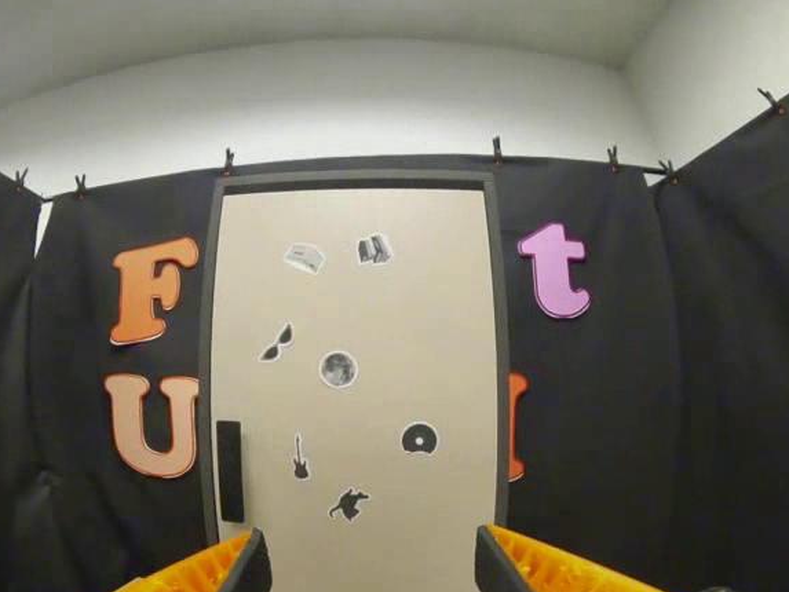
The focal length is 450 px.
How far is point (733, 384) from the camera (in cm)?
83.2
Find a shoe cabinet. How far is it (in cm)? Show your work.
Pixel: (355, 426)
Opposite edges: (211, 424), (507, 424)
Span in the image = 507 - 211 = 296 px
Physical span ≈ 34.5 cm
Distance from the camera = focal length * physical span / span in the image = 450 * 34.5 / 296 = 52.4 cm
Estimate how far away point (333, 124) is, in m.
1.611
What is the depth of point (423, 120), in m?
1.622
